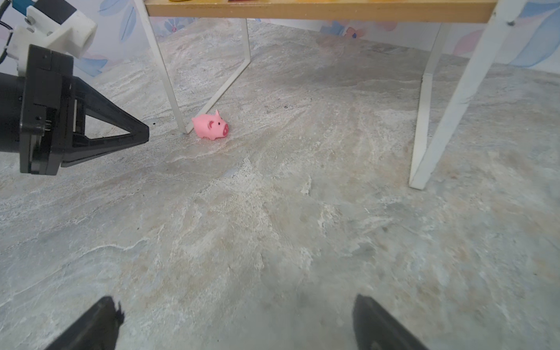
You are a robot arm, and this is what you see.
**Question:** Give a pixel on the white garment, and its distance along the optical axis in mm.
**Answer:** I can't tell, because I don't see any white garment.

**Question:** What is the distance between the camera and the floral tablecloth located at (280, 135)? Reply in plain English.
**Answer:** I'd need a view that shows the floral tablecloth, and this one doesn't.

**Question:** What's the camera depth reading for point (335, 347)? Reply in plain English.
**Answer:** That's 204 mm.

**Question:** Depth reading at the pink pig? Reply in plain English.
**Answer:** The pink pig sits about 330 mm away.

